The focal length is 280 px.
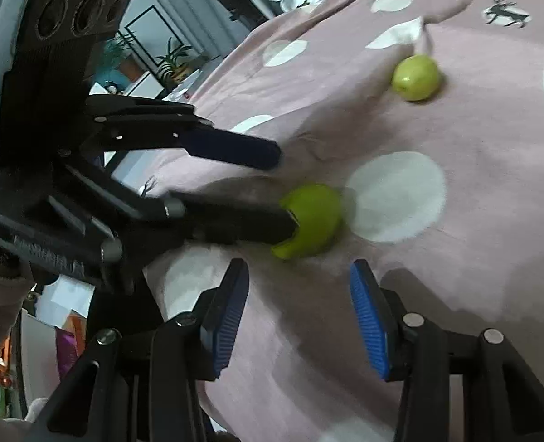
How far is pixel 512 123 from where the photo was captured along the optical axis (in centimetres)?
12.6

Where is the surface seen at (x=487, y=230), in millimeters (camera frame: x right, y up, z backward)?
(108, -7, -111)

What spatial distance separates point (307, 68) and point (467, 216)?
0.850 feet

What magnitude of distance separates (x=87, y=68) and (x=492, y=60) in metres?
0.285

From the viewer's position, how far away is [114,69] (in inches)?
63.35

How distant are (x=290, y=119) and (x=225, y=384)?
7.47 inches

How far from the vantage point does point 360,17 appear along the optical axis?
31.0 centimetres

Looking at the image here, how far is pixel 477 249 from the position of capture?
0.110 m

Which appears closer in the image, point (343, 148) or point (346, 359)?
point (346, 359)

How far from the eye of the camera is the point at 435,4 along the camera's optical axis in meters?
0.240

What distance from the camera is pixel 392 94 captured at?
0.623 ft

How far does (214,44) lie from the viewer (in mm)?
1785

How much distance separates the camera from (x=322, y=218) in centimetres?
14.2

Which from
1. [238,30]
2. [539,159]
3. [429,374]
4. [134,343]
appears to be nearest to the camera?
[429,374]

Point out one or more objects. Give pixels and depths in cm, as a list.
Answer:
- green oval fruit [313, 218]: 14.1 cm

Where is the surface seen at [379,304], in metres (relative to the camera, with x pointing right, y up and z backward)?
(0.034, -0.028, -0.084)

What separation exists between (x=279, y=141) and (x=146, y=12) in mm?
2323

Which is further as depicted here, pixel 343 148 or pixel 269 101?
pixel 269 101
